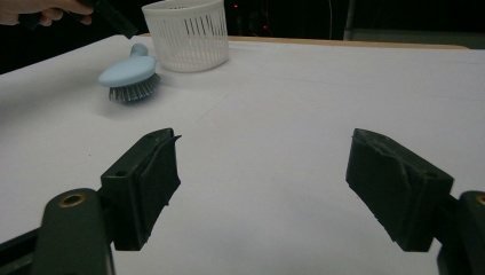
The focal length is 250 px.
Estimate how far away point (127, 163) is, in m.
0.07
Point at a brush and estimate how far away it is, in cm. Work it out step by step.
Pixel: (130, 77)
Endpoints: (119, 62), (147, 95)
Size in the image = sqrt((147 - 119)^2 + (95 - 62)^2) = 43 px
True size ≈ 5.5 cm
Distance from the camera = focal length * true size / size in the image = 250 * 5.5 / 43 = 32.0 cm
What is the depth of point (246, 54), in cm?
44.3
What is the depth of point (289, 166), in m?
0.21
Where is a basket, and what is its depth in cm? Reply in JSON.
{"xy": [185, 22], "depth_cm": 34.5}
